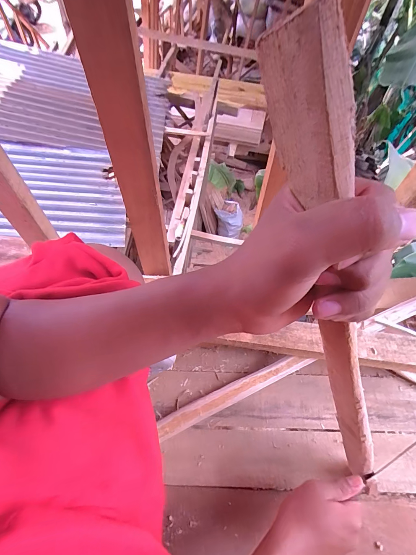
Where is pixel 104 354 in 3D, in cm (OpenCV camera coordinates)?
(-8.6, 6.5, 23.4)

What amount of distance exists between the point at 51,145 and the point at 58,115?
395mm

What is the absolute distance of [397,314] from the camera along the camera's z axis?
49.6 cm

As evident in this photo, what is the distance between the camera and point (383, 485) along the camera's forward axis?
42.0 cm

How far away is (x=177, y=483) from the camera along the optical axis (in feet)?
1.393

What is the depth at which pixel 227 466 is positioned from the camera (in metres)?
0.439

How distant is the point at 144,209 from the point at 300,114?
34.6 centimetres

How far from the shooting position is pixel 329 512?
0.318 meters

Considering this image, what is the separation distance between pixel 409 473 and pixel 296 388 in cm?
20.5

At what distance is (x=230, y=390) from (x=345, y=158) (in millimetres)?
430

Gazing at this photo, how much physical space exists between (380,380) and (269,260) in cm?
50.3

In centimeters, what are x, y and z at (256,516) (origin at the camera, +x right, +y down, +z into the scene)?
(7.2, 35.8, 40.4)

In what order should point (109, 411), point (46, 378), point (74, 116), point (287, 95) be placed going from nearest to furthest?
point (287, 95) < point (46, 378) < point (109, 411) < point (74, 116)

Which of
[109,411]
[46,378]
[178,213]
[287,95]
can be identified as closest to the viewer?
[287,95]

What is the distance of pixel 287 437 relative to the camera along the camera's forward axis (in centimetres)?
46.0

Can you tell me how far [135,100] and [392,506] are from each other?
655 mm

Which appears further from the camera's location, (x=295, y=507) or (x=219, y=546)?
(x=219, y=546)

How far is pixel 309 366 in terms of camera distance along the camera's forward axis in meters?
0.522

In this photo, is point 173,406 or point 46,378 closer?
point 46,378

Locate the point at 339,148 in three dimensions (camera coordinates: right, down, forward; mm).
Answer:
(50, -48, 113)

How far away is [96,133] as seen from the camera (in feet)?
7.258

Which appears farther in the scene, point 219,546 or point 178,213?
point 178,213

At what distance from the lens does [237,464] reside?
1.446 feet
